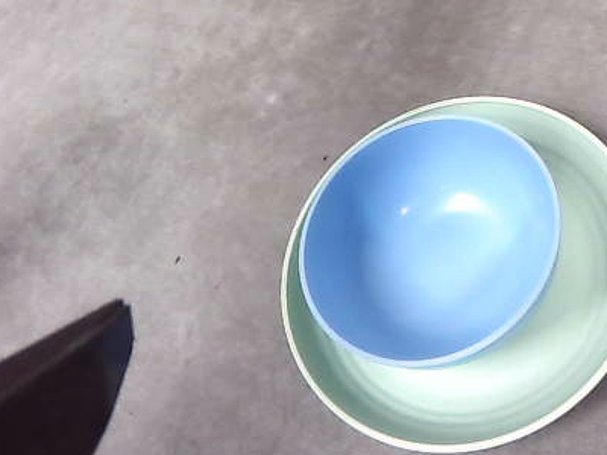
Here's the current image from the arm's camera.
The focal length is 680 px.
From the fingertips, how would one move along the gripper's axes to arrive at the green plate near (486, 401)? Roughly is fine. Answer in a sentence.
The hand-frame displacement from the fingertips to the green plate near (486, 401) is 5 cm to the right, 17 cm down and 17 cm forward.
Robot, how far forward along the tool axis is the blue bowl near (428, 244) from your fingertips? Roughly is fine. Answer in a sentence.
In the pointing direction, the distance still to close between the jaws and the blue bowl near (428, 244) is 25 cm.
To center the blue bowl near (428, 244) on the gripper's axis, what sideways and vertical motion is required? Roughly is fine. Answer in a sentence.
The alignment correction needed for the blue bowl near (428, 244) in the tool frame is 3 cm to the right and 12 cm down.
